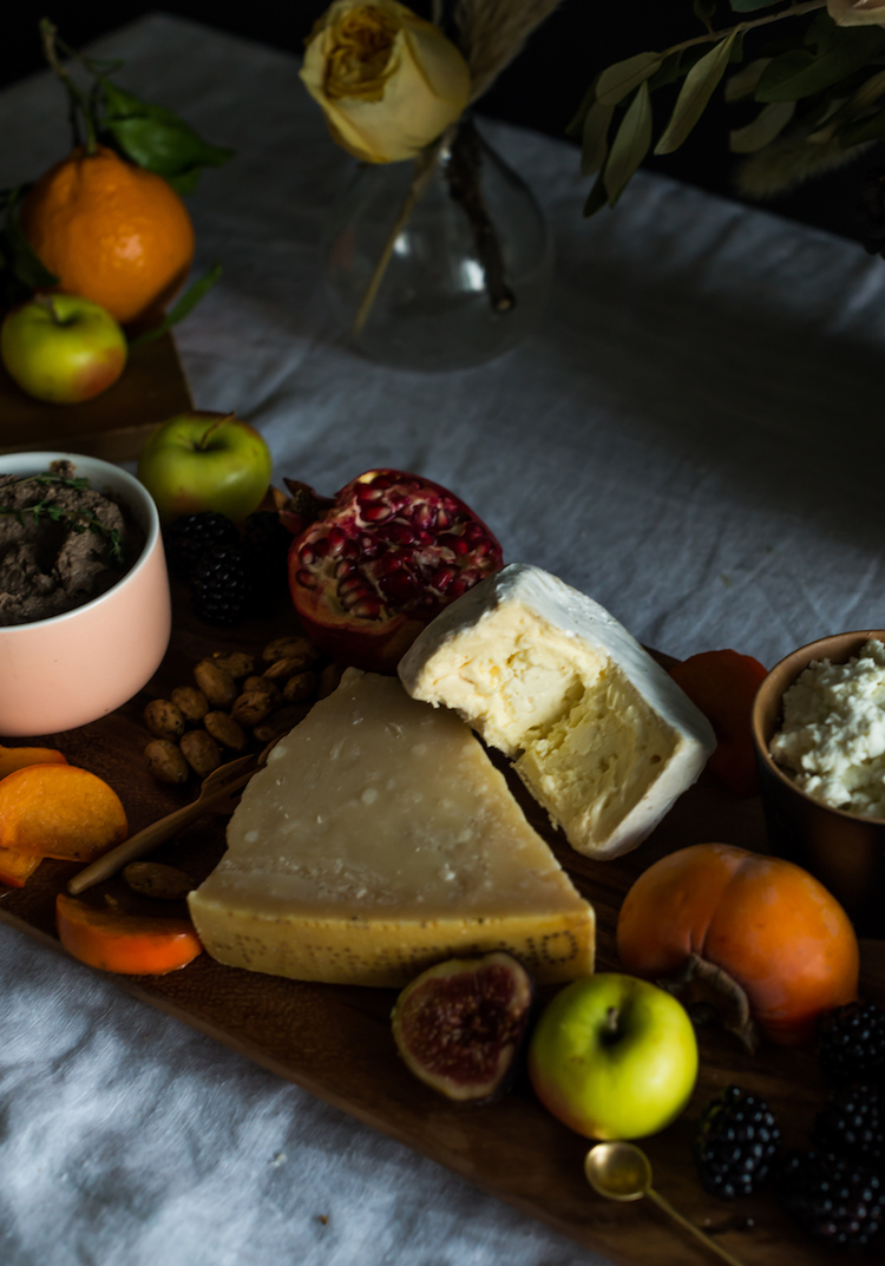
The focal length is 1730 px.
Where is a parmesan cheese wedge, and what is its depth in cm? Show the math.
Pixel: (386, 854)
Endpoints: (230, 828), (591, 907)
Apparent size = √((591 - 230)² + (907 - 828)²) = 370 px
Actual size ≈ 11.3 cm
Distance from the camera = focal length · actual size / apparent size = 1730 · 11.3 / 370 = 52.8 cm
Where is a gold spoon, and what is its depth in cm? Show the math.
Pixel: (178, 819)
Endpoints: (70, 893), (277, 741)
Apparent size = √((277 - 70)² + (893 - 741)²) = 257 px
Actual size ≈ 8.5 cm
Distance from the camera = focal length · actual size / apparent size = 1730 · 8.5 / 257 = 57.2 cm
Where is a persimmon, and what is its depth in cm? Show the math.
Pixel: (742, 936)
Endpoints: (634, 887), (856, 986)
Apparent size = √((856 - 634)² + (986 - 887)²) = 243 px
Actual size ≈ 7.1 cm
Distance from the camera = focal length · actual size / apparent size = 1730 · 7.1 / 243 = 50.5 cm
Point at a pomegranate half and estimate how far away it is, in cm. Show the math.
Pixel: (385, 566)
Endpoints: (307, 631), (461, 503)
Apparent size = √((461 - 307)² + (631 - 503)²) = 200 px
Actual size ≈ 7.1 cm
Distance from the camera = focal length · actual size / apparent size = 1730 · 7.1 / 200 = 61.4 cm
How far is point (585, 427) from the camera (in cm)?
76.9
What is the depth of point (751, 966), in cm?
49.8
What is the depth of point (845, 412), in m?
0.760
